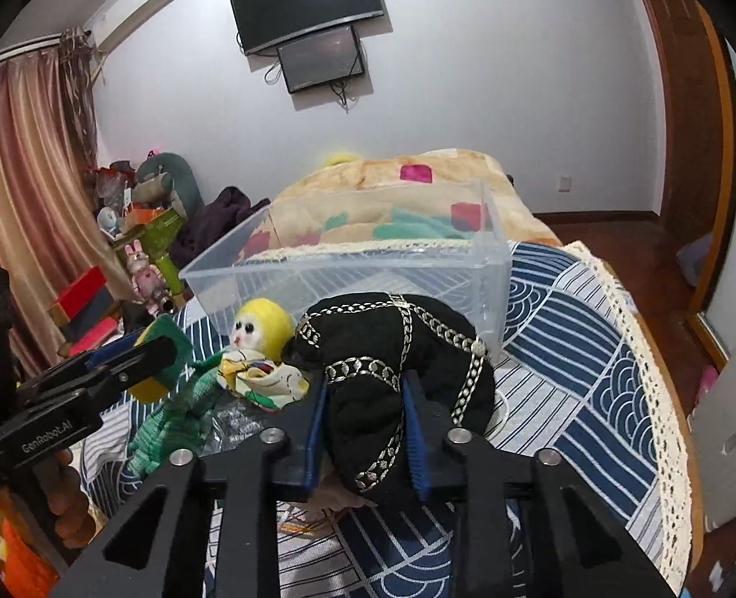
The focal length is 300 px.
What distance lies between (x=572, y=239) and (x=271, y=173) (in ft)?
5.69

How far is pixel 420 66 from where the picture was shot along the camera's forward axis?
1129 millimetres

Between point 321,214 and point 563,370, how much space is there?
287 mm

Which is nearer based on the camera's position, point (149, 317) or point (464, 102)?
point (149, 317)

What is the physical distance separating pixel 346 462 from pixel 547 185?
183.0 cm

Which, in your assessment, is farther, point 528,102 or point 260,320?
point 528,102

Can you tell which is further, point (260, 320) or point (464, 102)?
point (464, 102)

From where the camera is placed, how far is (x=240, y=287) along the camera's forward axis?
208mm

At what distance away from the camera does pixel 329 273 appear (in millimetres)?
177

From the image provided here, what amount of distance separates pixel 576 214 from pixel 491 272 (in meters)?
1.88

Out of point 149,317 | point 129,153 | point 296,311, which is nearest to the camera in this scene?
point 296,311

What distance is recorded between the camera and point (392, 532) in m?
0.11

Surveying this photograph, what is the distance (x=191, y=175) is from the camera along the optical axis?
1445 mm

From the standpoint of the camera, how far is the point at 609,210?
1.43m

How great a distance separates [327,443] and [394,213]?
0.858 feet

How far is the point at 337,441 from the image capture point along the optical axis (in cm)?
9.6

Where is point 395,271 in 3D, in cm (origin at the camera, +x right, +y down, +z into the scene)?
(1.5, -1.5, 16.4)

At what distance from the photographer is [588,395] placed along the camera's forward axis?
0.439 feet

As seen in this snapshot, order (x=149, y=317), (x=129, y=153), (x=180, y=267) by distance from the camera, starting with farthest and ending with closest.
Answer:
(x=129, y=153)
(x=180, y=267)
(x=149, y=317)

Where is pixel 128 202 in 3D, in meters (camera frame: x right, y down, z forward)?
(-1.428, -0.596, 1.314)

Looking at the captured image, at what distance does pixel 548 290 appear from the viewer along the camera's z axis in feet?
0.69

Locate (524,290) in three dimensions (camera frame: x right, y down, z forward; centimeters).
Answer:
(13.1, -0.8, 22.7)
